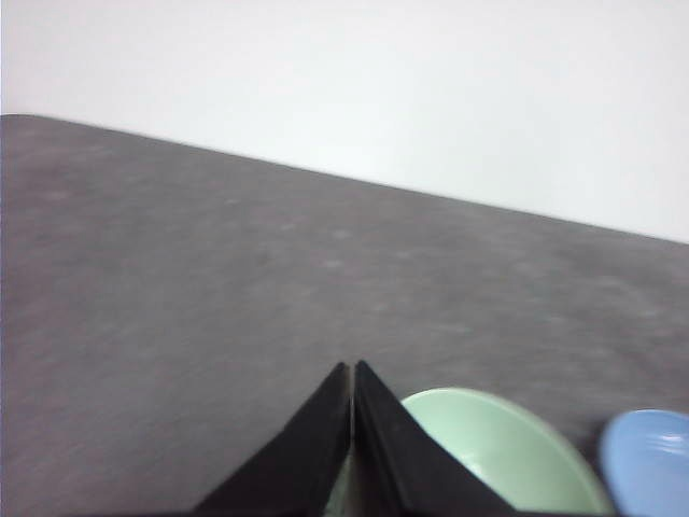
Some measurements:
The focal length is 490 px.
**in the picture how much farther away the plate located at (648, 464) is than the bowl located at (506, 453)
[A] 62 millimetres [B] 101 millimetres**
A

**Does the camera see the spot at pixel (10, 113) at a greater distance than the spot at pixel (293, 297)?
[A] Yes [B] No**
A

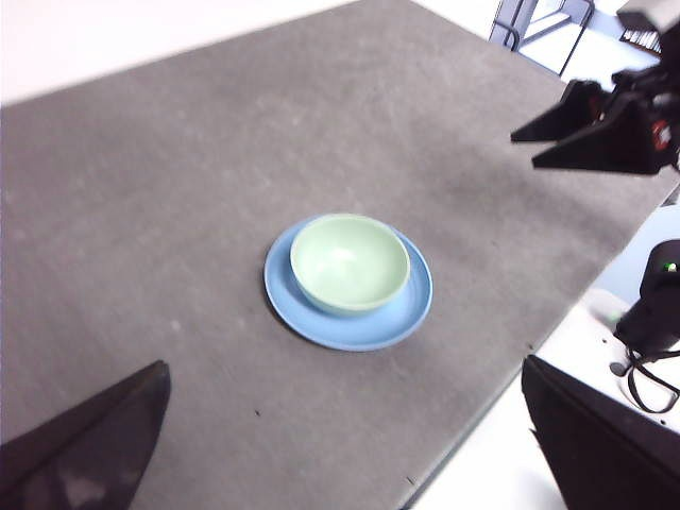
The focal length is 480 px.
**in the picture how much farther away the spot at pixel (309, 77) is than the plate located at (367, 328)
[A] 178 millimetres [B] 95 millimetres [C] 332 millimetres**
C

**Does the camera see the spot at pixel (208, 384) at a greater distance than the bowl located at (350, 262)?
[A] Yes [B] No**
B

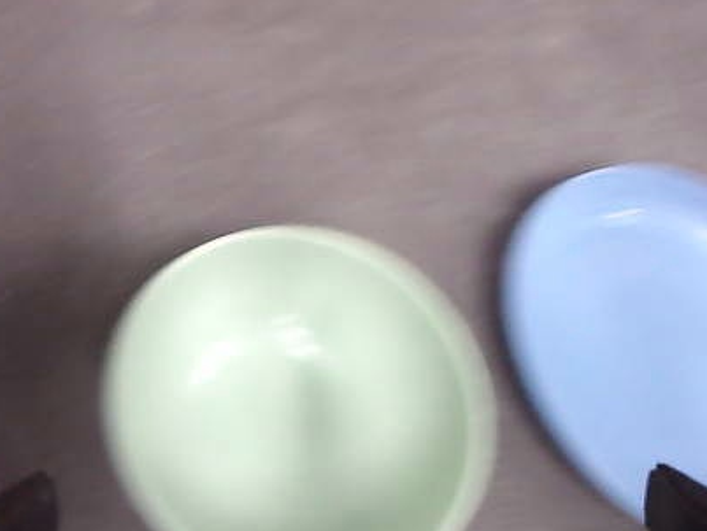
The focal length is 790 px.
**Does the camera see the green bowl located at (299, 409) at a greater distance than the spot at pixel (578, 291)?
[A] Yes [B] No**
B

